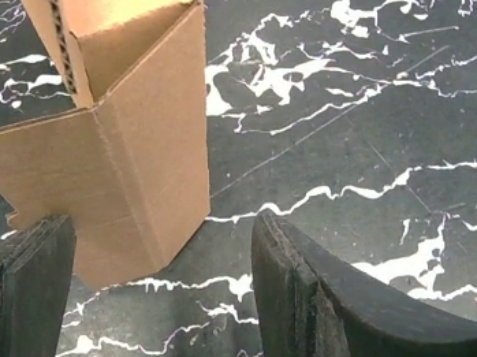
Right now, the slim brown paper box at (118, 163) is 1.0 inches from the gripper tips.
